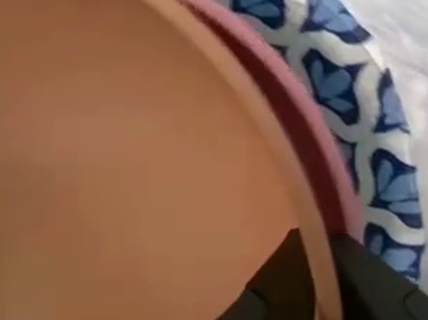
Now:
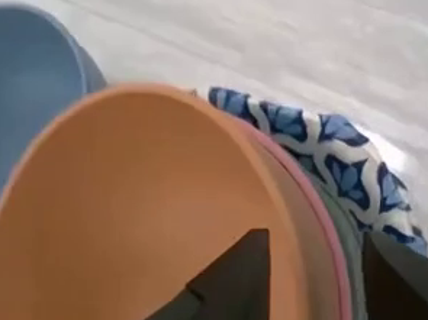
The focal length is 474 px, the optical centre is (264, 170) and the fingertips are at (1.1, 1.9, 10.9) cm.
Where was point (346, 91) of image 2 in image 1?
out of view
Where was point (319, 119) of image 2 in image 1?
[307, 0]
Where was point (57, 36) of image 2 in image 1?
out of view
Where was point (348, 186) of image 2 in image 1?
[332, 92]
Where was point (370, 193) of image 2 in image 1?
[363, 107]
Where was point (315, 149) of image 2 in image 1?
[293, 41]
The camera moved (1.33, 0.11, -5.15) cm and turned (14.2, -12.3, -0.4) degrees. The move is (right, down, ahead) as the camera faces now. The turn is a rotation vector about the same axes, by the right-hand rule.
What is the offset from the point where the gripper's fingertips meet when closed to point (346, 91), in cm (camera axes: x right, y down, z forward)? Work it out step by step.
Same point in image 1: out of view, so can't triangulate
Depth by eye: about 26.3 cm
Right of the camera = (x - centre x) * depth / focal length = (346 - 264) * 26.3 / 474 = 4.5 cm
Down from the camera = (y - centre y) * depth / focal length = (91 - 170) * 26.3 / 474 = -4.4 cm
Offset = (right, down, depth) - fingertips = (4.5, -4.4, 26.3) - (1.1, 1.9, 10.9) = (3.4, -6.3, 15.4) cm
Between the fingers? no
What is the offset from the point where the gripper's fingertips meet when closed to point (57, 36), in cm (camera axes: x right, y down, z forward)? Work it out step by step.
Same point in image 1: out of view, so can't triangulate
Depth by eye: about 26.2 cm
Right of the camera = (x - centre x) * depth / focal length = (57 - 264) * 26.2 / 474 = -11.4 cm
Down from the camera = (y - centre y) * depth / focal length = (36 - 170) * 26.2 / 474 = -7.4 cm
Offset = (right, down, depth) - fingertips = (-11.4, -7.4, 26.2) - (1.1, 1.9, 10.9) = (-12.5, -9.3, 15.3) cm
Between the fingers? no
